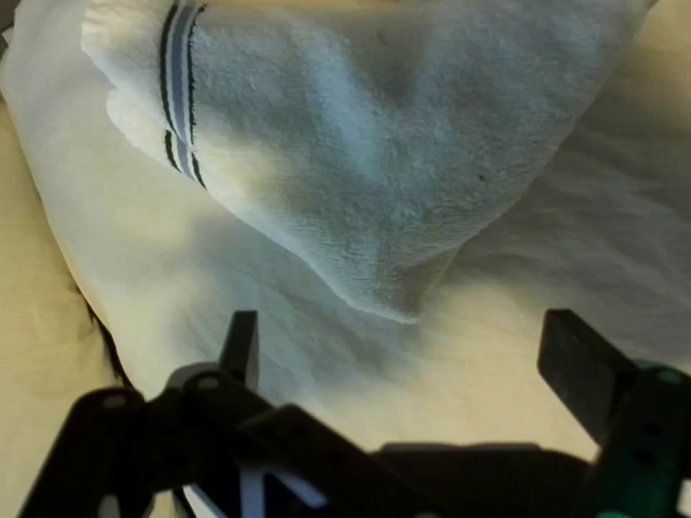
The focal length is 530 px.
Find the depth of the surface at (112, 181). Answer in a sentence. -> The camera sees the surface at (112, 181) at a depth of 302 mm.
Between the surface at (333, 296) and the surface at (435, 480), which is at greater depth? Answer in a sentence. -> Between the surface at (435, 480) and the surface at (333, 296), the one that lies farther from the camera is the surface at (333, 296).
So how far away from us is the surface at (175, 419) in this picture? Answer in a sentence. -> The z-distance from the camera to the surface at (175, 419) is 108 mm.
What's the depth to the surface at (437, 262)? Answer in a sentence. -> The surface at (437, 262) sits 270 mm from the camera.
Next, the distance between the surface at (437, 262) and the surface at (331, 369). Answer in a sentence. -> The surface at (437, 262) and the surface at (331, 369) sit about 89 mm from each other.
